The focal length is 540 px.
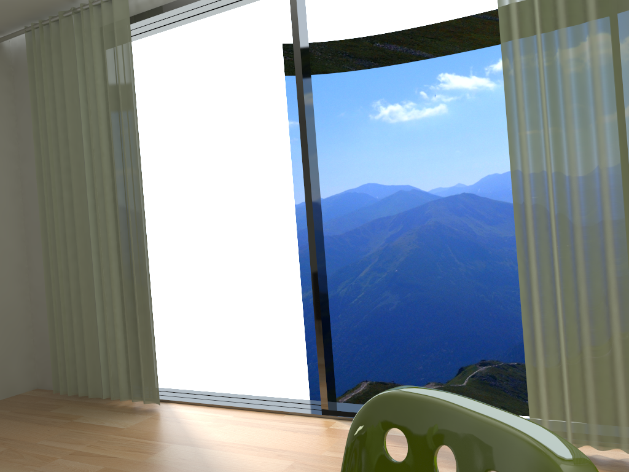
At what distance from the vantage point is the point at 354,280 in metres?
9.16

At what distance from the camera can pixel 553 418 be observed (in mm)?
2290

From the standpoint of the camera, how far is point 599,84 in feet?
7.09

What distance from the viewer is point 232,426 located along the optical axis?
2932 millimetres

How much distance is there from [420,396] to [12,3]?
387 cm

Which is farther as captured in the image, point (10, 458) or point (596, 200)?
point (10, 458)

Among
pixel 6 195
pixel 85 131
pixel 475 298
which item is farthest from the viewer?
pixel 475 298

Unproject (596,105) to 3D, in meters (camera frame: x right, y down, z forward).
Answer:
(1.14, -0.53, 2.19)

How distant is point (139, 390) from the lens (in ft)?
11.3

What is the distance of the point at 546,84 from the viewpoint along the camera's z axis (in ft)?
7.36

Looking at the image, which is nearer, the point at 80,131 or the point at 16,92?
the point at 80,131

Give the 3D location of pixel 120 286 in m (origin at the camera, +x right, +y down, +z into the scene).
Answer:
(-1.25, 0.33, 3.49)

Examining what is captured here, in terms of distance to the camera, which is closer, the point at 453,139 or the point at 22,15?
the point at 22,15

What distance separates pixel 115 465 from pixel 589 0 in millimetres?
2865

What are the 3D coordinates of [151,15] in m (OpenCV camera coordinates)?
(-1.02, -1.38, 3.41)

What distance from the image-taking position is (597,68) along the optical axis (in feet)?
7.10

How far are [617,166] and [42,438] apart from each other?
10.2 ft

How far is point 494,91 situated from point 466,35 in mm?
1000

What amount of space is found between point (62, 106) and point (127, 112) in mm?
625

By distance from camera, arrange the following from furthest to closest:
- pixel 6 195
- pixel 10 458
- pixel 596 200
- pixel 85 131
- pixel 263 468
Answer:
pixel 6 195, pixel 85 131, pixel 10 458, pixel 263 468, pixel 596 200

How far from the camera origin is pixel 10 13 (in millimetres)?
3661

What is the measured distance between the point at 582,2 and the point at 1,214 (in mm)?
3859

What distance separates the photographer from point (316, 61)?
9168mm
